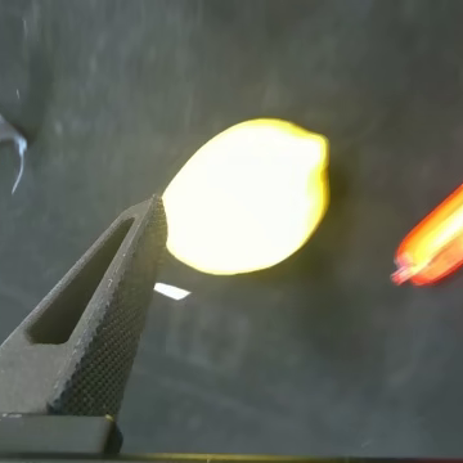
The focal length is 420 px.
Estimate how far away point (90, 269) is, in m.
0.095
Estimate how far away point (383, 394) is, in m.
0.252
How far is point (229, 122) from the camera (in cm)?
21.9
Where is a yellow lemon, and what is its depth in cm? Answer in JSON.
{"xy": [247, 190], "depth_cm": 17.5}
